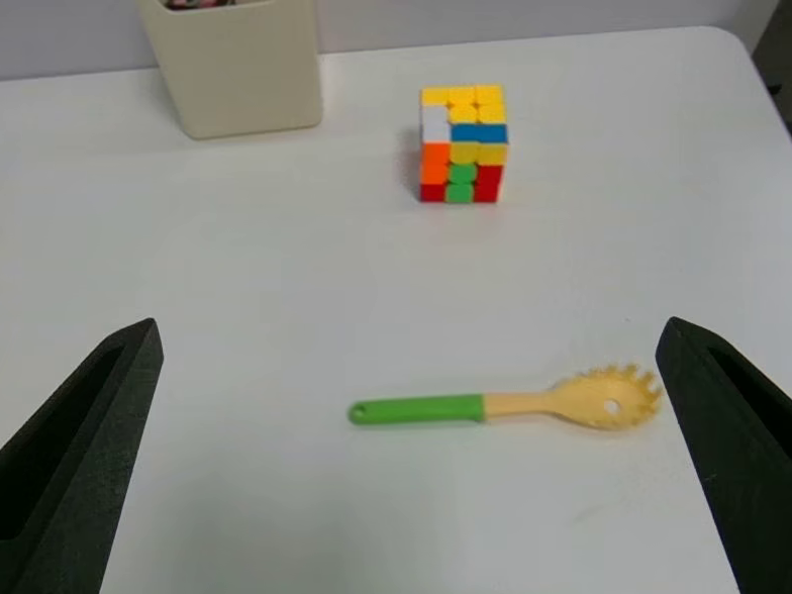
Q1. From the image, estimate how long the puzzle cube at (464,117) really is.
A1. About 76 mm

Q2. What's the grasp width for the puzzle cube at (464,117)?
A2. About 54 mm

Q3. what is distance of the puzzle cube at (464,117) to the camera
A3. About 430 mm

